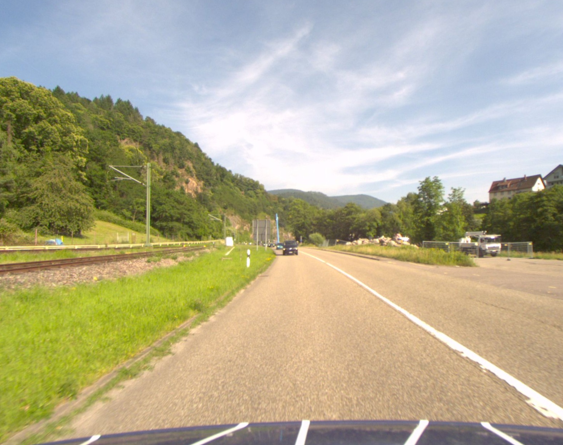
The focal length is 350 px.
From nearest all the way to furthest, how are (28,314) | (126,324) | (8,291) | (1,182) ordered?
(126,324), (28,314), (8,291), (1,182)

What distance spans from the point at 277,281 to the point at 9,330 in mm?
10113

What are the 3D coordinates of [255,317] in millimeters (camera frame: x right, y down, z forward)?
(-564, 2209, 8033)

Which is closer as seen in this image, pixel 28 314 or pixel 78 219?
pixel 28 314

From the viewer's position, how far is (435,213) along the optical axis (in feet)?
216

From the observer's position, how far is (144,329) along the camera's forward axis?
20.4ft

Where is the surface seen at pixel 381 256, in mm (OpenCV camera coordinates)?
(9366, 3160, 31422)

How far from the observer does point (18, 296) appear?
8.14m

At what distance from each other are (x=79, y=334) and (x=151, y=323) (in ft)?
4.07

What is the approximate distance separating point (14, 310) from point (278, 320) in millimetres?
5313

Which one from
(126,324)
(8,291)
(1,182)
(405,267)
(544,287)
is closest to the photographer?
(126,324)

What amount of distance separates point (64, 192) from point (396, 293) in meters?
56.6

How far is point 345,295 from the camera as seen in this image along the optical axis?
424 inches

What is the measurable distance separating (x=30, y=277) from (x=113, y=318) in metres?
5.08

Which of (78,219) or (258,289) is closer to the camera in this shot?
(258,289)

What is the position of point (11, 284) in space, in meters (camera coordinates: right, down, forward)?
(-6.48, 1.53, 8.91)

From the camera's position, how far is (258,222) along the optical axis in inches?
2003

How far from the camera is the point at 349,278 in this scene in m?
15.6

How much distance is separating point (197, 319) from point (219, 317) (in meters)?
0.83

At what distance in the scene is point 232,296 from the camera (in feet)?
34.4

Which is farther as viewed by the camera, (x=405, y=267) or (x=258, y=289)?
(x=405, y=267)

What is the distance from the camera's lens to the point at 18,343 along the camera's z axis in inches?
219

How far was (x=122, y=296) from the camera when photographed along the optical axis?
972 cm
